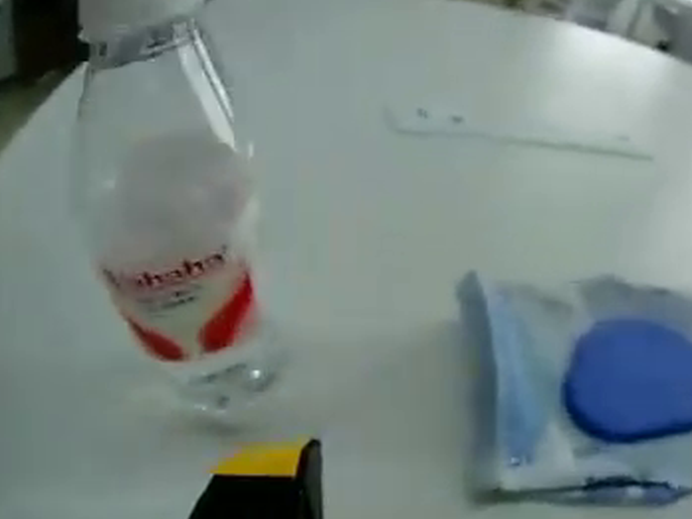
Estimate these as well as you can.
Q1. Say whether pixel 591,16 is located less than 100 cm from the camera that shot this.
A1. No

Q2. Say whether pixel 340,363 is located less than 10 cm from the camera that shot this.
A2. No

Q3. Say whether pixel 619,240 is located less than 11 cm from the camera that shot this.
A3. No

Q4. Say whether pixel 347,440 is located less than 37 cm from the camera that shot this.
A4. Yes

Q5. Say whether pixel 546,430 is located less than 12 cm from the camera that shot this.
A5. No

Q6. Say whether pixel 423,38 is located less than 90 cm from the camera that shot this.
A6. Yes

